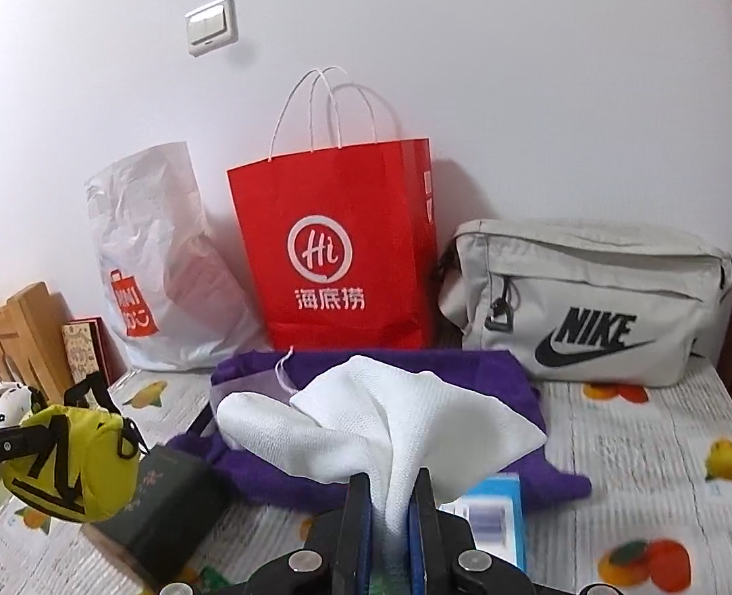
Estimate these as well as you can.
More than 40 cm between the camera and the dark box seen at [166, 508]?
no
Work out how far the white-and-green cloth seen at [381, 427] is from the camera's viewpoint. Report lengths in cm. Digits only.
12.1
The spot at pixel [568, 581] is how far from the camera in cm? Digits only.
22.2
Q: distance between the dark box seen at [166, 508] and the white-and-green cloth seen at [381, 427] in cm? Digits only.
25.6
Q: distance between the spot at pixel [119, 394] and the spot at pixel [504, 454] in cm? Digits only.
61.8
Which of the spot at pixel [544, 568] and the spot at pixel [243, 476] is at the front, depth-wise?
spot at pixel [544, 568]
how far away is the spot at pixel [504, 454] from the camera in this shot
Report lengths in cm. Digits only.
12.7
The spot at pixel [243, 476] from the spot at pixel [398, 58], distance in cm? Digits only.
52.9
